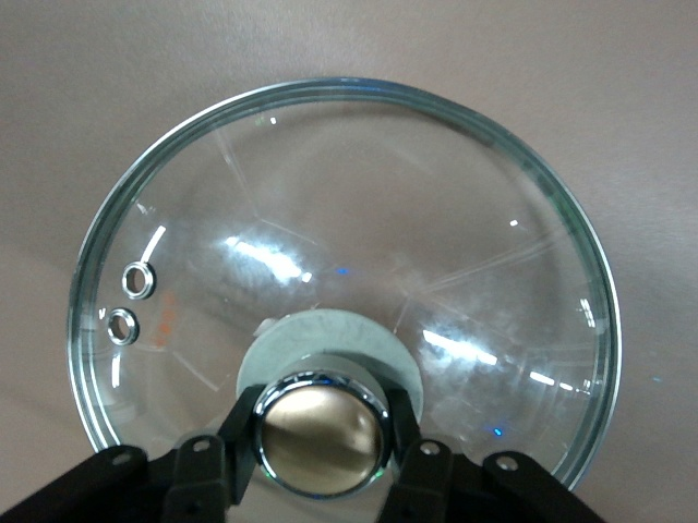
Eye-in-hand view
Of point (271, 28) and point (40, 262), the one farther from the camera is point (40, 262).
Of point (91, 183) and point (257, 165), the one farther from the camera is point (91, 183).
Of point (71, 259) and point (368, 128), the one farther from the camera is point (71, 259).
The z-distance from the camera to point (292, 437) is 13 cm.
